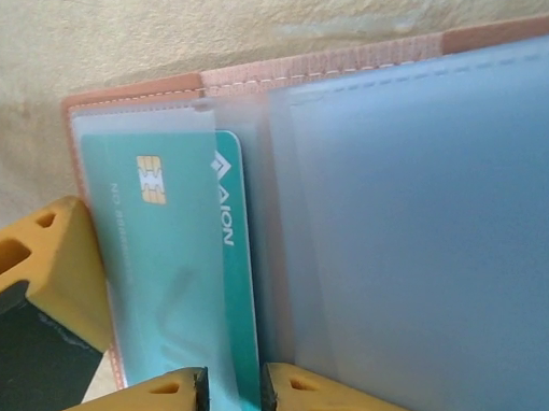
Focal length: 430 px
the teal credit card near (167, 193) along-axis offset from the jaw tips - 20mm
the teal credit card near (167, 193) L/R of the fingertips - left
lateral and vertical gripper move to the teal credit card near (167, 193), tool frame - left 16mm / up 37mm
